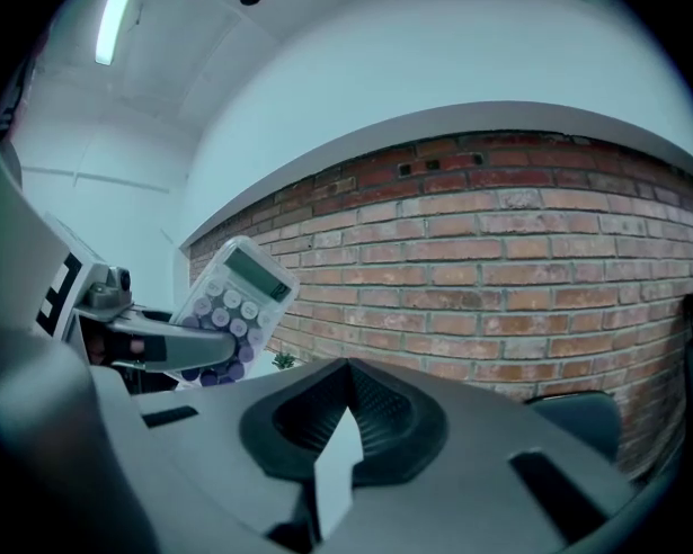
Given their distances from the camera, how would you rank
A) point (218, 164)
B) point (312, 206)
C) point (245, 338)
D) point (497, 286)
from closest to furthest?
point (245, 338)
point (497, 286)
point (312, 206)
point (218, 164)

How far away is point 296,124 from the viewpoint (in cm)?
41.9

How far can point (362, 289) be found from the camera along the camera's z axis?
0.46 metres

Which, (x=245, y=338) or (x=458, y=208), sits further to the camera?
(x=458, y=208)

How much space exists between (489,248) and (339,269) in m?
0.39

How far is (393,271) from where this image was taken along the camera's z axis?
0.42 meters

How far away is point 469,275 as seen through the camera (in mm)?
330

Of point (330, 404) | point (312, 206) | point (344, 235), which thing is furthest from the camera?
point (312, 206)

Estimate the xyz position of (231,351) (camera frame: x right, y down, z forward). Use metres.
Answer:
(-0.103, 0.067, 0.129)

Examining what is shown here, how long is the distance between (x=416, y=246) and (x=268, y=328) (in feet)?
1.19

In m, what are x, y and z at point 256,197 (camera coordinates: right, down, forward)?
(-0.384, -0.337, 0.636)

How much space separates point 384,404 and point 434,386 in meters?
0.03

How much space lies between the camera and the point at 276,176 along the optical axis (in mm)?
496

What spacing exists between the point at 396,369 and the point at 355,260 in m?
0.40

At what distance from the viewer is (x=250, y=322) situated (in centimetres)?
14.8

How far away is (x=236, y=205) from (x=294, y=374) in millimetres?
865

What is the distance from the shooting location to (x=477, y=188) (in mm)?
312

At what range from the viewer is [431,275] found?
374 millimetres

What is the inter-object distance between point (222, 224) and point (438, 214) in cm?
124.9

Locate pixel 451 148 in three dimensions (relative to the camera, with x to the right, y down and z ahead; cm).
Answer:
(27.0, -33.3, 33.2)

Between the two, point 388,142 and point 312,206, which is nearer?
point 388,142

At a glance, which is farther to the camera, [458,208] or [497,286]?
[458,208]

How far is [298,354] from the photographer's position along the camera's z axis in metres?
0.59
